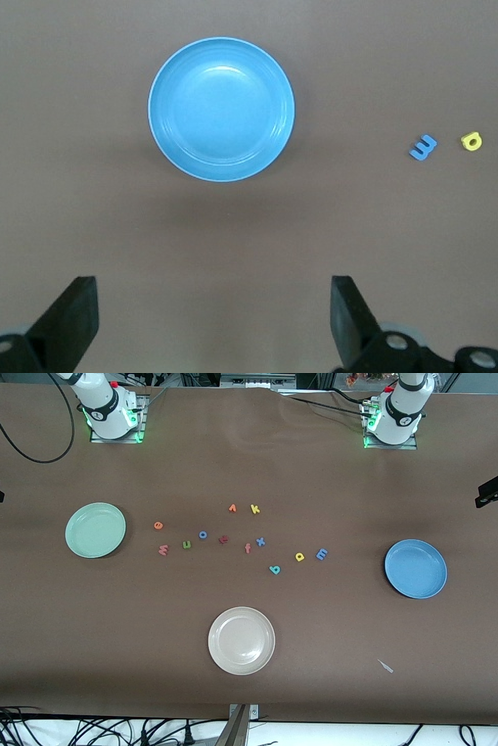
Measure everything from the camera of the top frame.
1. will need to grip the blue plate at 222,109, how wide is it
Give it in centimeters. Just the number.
19.7
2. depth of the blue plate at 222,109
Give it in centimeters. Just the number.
55.4
